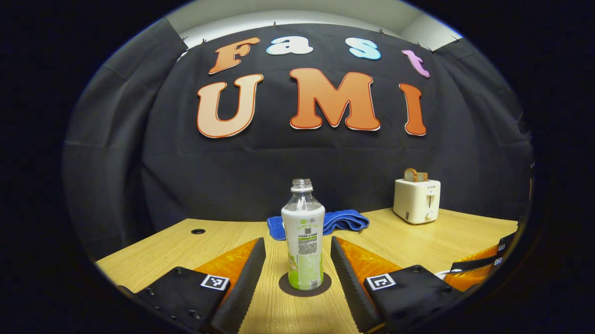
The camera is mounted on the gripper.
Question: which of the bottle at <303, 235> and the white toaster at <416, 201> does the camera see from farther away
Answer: the white toaster

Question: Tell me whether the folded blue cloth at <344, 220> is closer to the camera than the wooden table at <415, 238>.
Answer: no

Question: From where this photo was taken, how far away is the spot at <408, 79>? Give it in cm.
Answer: 53.9 cm

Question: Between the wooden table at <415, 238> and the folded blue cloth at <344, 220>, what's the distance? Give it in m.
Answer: 0.239 m

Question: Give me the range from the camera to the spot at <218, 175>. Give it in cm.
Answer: 53.6 cm

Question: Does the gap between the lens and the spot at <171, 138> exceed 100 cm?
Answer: no

